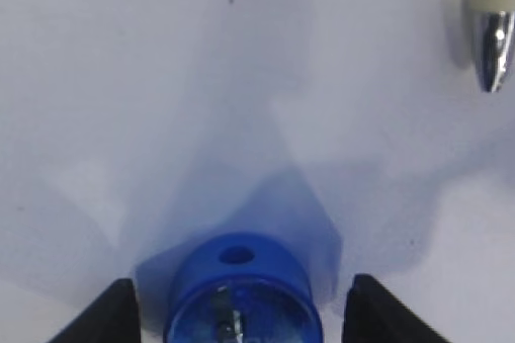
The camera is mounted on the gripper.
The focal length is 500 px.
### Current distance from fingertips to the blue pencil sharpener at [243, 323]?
0.6 inches from the fingertips.

